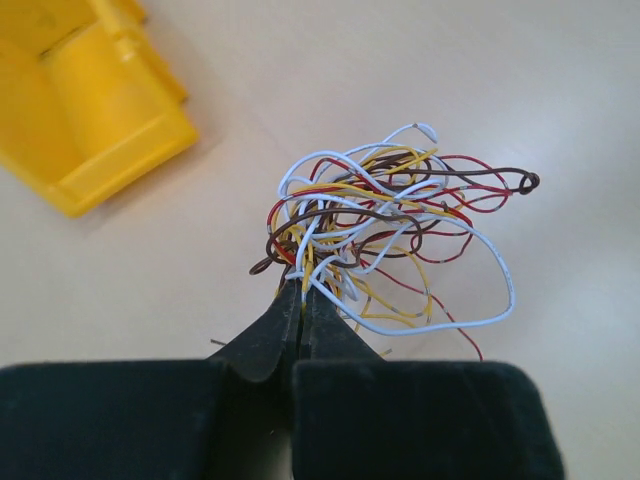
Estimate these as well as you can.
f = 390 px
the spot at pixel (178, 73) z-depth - 32.4 cm
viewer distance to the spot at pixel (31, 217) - 33.7 cm
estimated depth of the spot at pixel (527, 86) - 26.3 cm
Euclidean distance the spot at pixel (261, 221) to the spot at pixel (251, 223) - 0.8 cm
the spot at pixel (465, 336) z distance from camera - 25.2 cm
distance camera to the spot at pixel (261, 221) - 29.2 cm
